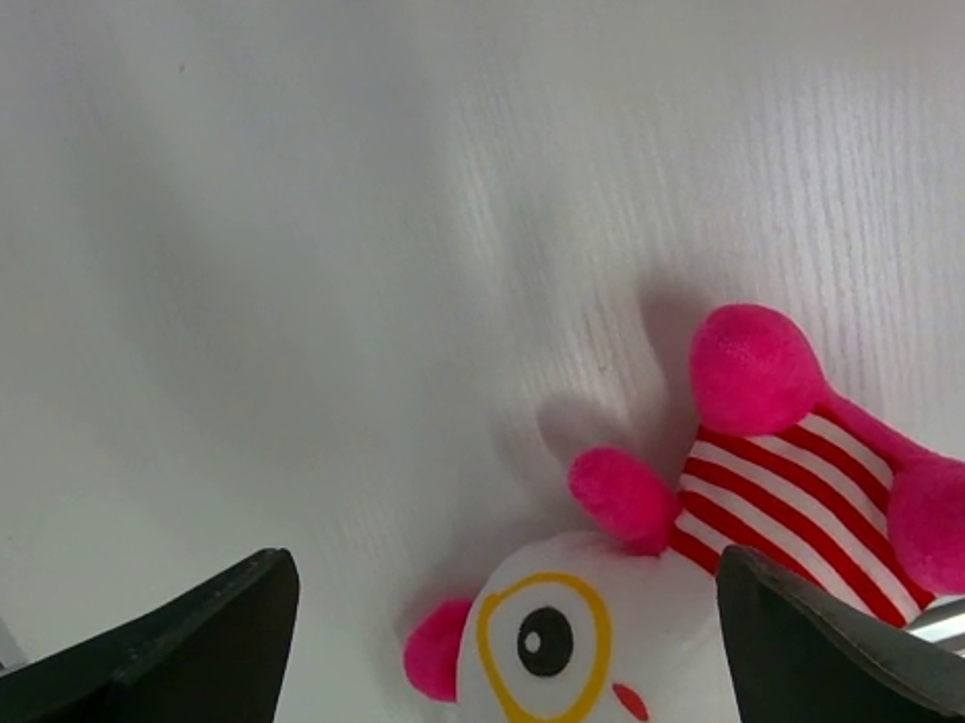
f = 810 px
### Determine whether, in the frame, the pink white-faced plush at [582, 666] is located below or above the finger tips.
In the frame, the pink white-faced plush at [582, 666] is below the finger tips.

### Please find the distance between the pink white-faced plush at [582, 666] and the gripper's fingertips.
Distance from the fingertips to the pink white-faced plush at [582, 666]: 3.7 inches.

